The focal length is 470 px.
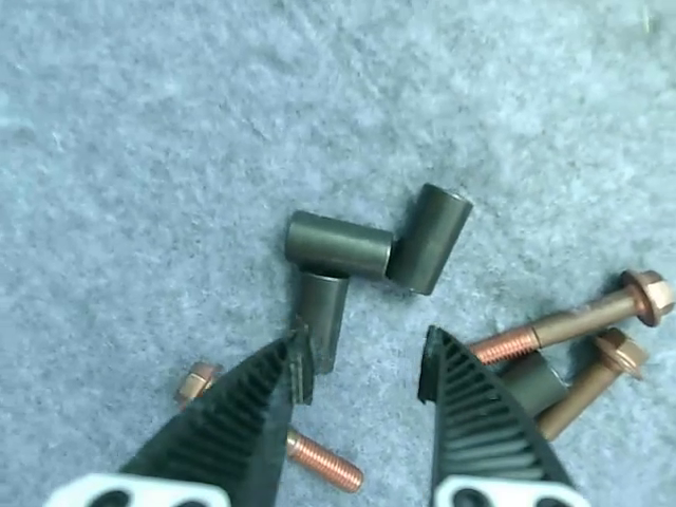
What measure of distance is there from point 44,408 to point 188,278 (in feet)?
0.25

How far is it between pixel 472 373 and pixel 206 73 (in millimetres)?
130

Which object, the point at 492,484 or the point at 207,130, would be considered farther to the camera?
the point at 207,130

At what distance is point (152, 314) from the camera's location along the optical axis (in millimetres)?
174

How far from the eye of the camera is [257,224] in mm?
170

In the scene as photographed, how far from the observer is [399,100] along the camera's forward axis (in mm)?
163

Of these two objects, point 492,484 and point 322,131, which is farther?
point 322,131

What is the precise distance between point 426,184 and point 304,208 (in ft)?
0.14

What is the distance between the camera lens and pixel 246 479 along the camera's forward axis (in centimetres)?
8.0

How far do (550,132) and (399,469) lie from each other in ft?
0.44

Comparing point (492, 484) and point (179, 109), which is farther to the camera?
point (179, 109)

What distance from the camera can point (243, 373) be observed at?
10.6cm

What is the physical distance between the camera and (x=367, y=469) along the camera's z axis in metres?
0.18

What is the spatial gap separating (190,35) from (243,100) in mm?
28

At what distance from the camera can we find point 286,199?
0.552ft

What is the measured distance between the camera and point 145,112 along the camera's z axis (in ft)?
0.54

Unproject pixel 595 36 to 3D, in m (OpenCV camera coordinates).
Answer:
(0.082, -0.073, 0.160)

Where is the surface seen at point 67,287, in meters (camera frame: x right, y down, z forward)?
(-0.103, 0.012, 0.174)

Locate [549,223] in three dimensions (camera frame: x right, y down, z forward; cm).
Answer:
(7.0, -1.1, 16.8)

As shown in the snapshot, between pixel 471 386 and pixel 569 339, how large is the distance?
0.09m

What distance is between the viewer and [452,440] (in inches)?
3.39
